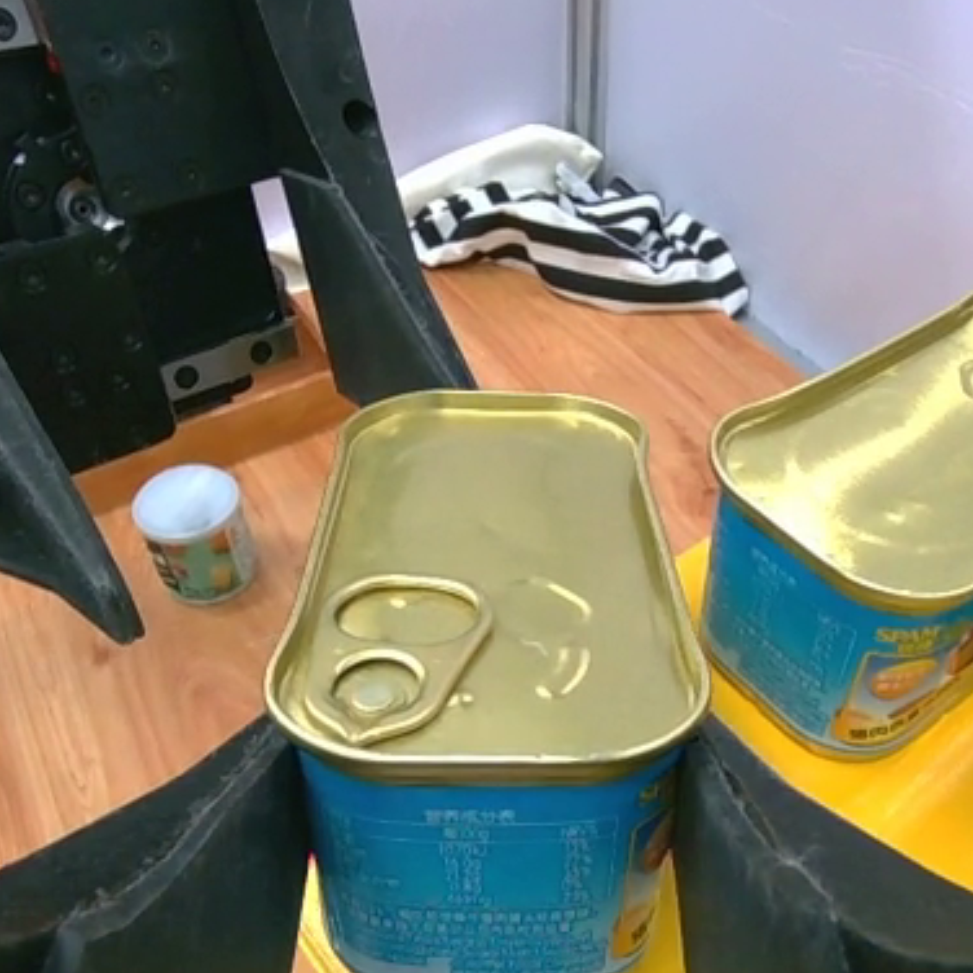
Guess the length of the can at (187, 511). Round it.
about 9 centimetres

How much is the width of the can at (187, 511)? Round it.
about 6 centimetres

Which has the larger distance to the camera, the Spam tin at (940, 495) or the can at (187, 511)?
the can

